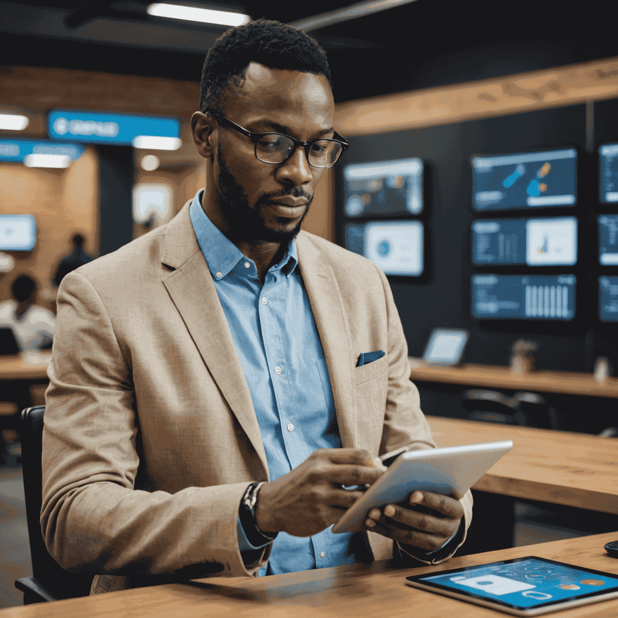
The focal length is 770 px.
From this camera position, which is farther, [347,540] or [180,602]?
[347,540]

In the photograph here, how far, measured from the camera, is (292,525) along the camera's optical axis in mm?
1217

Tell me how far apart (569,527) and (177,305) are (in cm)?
252

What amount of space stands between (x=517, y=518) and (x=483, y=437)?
1390mm

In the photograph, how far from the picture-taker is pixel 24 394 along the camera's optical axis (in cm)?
573

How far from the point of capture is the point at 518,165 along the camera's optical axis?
6.27 meters

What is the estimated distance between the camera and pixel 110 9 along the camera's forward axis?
6.68 meters

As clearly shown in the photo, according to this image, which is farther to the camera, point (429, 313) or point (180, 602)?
point (429, 313)

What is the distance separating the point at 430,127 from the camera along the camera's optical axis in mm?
7051

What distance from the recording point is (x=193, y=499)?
129 centimetres

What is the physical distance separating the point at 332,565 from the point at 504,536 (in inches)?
38.5

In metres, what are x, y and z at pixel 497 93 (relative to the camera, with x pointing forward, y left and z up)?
(6.54, -1.59, 1.81)

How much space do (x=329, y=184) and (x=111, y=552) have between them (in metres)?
6.83

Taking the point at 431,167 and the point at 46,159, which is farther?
the point at 46,159

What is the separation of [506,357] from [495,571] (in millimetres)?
5294

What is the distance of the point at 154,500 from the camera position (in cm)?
132

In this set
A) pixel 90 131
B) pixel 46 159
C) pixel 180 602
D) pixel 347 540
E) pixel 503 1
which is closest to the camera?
pixel 180 602

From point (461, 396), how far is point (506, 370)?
1.58 feet

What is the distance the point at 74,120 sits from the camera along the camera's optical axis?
716 centimetres

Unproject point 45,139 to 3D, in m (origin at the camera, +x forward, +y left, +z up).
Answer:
(7.63, 2.60, 1.67)

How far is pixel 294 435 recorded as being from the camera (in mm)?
1583

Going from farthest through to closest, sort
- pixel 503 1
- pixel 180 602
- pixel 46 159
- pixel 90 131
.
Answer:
pixel 46 159 → pixel 90 131 → pixel 503 1 → pixel 180 602

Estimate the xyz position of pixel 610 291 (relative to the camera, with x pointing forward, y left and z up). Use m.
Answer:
(5.72, -2.23, 0.13)
